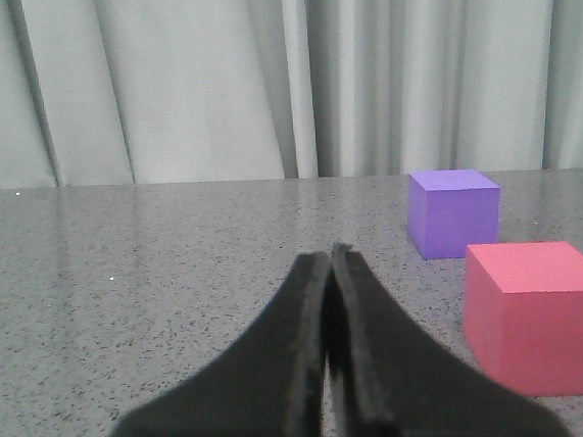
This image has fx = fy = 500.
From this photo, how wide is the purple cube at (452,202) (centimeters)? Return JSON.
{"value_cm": 7.8}
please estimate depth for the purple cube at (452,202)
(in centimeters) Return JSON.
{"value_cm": 40.3}
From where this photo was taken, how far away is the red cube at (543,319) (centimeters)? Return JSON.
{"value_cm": 24.4}
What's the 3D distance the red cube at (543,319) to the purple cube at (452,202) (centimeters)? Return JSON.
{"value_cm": 16.6}
